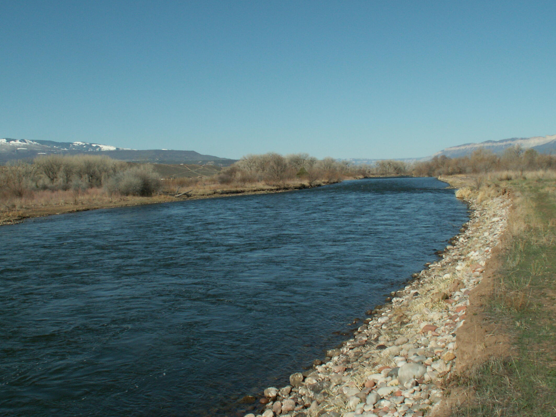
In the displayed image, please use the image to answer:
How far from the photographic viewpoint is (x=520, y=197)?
95.2ft

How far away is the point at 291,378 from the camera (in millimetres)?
7047

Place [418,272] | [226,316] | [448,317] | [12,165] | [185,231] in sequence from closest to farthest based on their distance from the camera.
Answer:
[448,317] → [226,316] → [418,272] → [185,231] → [12,165]

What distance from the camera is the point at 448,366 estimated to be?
20.1ft

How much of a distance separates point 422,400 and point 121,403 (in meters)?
4.65

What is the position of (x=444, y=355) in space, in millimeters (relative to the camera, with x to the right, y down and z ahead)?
(2606, 2293, 6477)

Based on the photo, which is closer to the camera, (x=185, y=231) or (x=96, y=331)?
(x=96, y=331)

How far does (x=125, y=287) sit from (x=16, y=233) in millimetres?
18246

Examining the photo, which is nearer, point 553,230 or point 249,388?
point 249,388

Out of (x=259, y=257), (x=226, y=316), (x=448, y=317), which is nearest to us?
(x=448, y=317)

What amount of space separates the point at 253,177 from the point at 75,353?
229 feet

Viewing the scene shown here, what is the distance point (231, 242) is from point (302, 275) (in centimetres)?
782

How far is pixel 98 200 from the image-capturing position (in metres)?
48.9

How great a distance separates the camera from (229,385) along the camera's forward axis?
7.16 meters

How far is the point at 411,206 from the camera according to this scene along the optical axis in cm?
3801

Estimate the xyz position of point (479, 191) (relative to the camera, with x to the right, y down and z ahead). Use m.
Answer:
(21.26, -1.78, 43.66)

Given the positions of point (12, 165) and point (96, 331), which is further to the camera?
point (12, 165)

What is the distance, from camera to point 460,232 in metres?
22.6

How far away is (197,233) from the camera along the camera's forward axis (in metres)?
25.2

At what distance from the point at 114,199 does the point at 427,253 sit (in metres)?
42.1

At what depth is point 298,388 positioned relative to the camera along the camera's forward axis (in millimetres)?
6818

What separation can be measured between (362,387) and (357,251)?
1238cm

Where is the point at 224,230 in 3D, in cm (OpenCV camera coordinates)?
(-343, 140, 2645)
